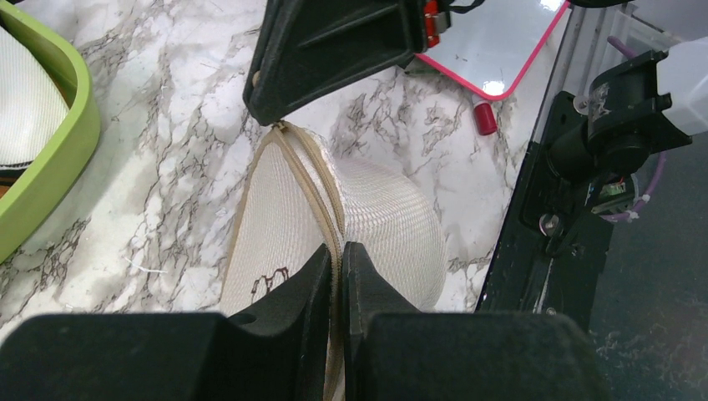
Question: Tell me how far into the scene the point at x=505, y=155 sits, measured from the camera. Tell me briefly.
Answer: About 43.5 centimetres.

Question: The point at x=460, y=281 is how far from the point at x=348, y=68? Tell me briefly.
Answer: Looks like 27.5 centimetres.

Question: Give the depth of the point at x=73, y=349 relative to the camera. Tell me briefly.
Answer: Roughly 3.1 centimetres.

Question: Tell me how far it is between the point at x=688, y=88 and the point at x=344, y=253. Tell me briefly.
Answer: Around 31.9 centimetres.

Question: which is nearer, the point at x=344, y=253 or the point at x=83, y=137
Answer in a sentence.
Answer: The point at x=344, y=253 is closest.

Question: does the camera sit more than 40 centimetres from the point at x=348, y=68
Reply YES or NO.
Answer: NO

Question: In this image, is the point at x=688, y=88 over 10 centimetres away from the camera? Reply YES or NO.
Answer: YES

